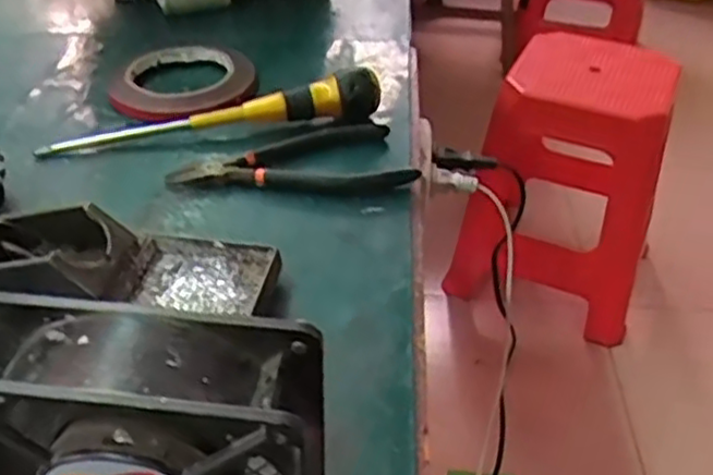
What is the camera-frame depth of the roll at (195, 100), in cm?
58.3
